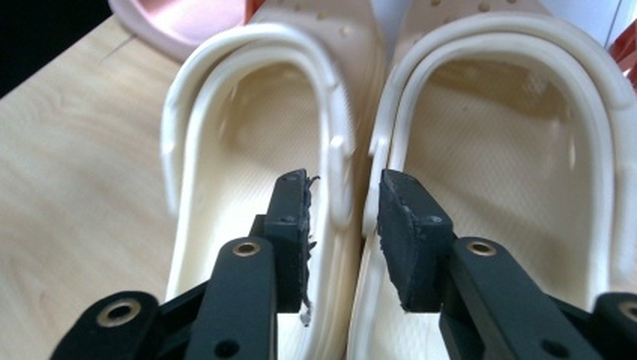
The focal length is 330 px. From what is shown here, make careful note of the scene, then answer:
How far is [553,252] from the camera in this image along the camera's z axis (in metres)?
0.162

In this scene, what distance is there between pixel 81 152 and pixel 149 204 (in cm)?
10.7

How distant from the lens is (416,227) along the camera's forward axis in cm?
7.2

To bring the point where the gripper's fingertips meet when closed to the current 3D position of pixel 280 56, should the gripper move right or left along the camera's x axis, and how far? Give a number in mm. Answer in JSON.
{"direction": "left", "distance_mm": 28}

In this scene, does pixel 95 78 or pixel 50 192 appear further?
pixel 95 78

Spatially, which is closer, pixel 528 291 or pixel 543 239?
pixel 528 291

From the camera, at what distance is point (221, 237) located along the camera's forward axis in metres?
0.207

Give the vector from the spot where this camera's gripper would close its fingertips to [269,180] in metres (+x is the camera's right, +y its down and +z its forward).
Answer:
(-0.040, -0.006, 0.099)

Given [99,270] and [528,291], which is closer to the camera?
[528,291]

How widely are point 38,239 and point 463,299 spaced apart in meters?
0.307

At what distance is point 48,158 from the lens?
0.296m

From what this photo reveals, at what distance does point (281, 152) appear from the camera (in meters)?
0.213

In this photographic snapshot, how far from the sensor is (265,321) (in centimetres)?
5.3

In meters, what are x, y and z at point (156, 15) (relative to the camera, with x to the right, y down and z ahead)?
(-0.182, -0.186, 0.366)

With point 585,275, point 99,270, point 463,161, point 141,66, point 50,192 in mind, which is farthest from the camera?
point 141,66

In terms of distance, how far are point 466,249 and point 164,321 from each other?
6.2cm

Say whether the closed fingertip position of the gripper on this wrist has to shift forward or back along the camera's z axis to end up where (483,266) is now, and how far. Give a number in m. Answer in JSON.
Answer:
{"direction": "back", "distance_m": 0.049}

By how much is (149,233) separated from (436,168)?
0.656 feet

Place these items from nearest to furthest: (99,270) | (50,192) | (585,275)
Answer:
(585,275) → (99,270) → (50,192)

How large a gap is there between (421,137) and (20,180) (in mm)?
340

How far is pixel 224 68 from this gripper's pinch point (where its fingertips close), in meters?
0.107

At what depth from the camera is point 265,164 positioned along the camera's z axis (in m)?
0.213

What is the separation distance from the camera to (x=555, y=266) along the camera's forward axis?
0.525ft

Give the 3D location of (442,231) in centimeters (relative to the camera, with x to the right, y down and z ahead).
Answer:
(2.7, 1.1, 7.2)

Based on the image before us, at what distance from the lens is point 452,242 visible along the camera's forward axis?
7.2cm

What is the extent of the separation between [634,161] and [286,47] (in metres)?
0.155

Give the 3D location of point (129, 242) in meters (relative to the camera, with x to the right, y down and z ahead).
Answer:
(-0.134, 0.045, 0.231)
